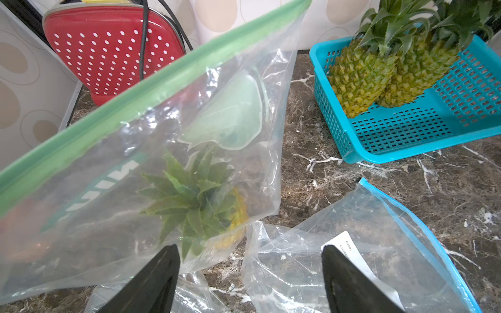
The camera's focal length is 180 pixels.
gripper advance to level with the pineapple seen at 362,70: 27.9 centimetres.
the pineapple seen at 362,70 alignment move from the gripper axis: 20.3 centimetres right and 7.6 centimetres up.
